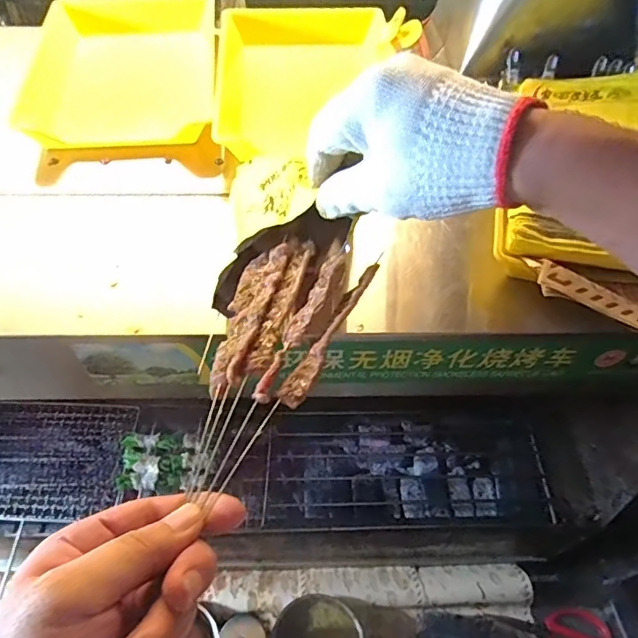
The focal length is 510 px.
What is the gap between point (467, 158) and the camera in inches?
10.46

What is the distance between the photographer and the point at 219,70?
1.945ft

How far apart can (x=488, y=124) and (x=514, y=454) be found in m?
0.628

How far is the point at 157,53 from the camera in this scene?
2.457 feet

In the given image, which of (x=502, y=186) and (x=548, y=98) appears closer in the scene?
(x=502, y=186)

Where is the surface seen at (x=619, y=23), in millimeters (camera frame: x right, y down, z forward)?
(336, -327, 614)

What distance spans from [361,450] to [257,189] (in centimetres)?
51.3

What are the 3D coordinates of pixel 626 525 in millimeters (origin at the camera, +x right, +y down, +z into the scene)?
(470, 318, 755)

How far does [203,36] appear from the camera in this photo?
73.1cm

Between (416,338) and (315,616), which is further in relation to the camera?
(315,616)

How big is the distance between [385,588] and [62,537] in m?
0.686

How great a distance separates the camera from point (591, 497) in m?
0.702

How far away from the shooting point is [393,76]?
0.920ft

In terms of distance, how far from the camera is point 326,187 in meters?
0.340

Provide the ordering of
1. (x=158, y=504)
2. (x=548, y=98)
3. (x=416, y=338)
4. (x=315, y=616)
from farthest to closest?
(x=315, y=616)
(x=548, y=98)
(x=416, y=338)
(x=158, y=504)

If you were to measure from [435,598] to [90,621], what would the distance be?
0.734 metres

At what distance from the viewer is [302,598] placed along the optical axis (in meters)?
0.729

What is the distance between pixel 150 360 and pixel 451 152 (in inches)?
11.43

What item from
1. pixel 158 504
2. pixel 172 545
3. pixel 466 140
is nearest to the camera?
pixel 172 545

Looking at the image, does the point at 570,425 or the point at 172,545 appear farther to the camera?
the point at 570,425

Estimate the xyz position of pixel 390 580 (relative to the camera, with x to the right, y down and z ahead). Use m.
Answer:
(0.116, 0.424, 0.780)

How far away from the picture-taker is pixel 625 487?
0.640 m

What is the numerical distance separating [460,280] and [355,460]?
0.444 m
